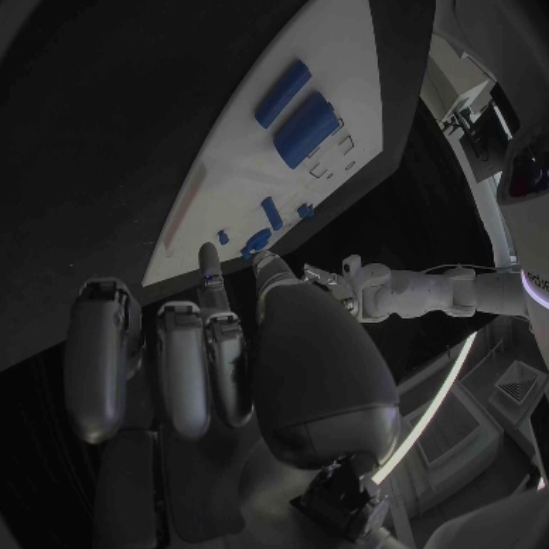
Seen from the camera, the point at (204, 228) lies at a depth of 0.216 meters.
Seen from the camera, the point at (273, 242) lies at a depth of 0.537 meters.
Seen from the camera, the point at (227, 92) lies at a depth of 0.111 meters.
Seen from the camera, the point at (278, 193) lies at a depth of 0.270 meters.
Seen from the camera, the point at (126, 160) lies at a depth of 0.102 meters.
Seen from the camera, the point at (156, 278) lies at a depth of 0.269 meters.
